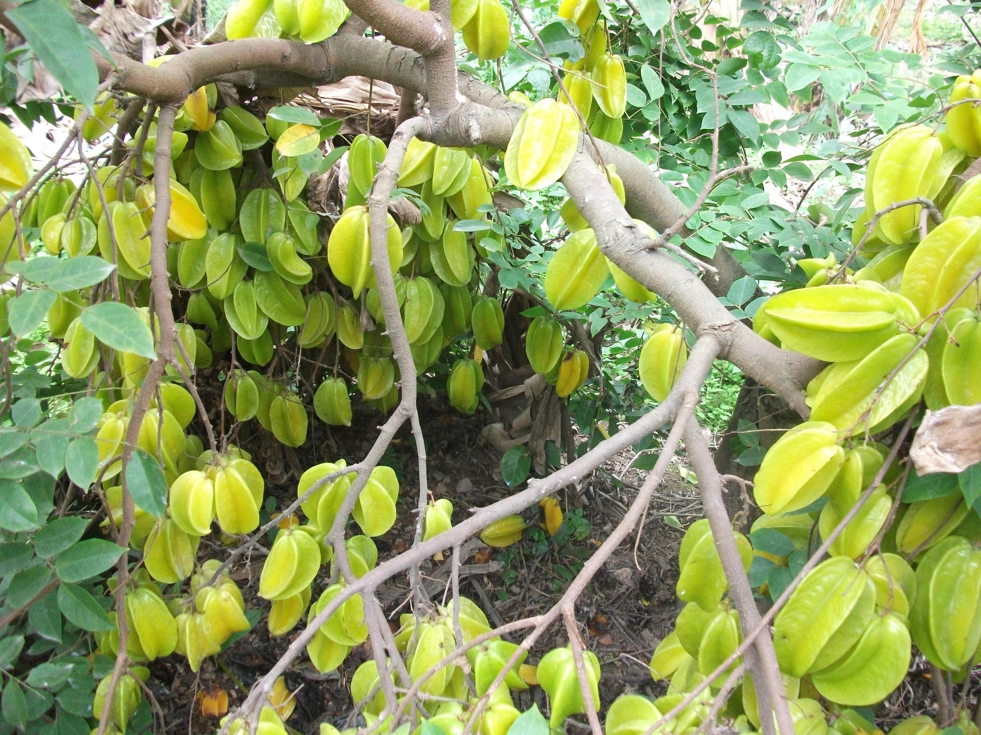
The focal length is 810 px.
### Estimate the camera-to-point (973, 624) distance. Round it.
60 cm

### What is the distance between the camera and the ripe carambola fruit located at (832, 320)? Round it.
59 cm

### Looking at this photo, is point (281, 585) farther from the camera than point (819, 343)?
yes

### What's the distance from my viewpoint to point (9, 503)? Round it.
66 cm

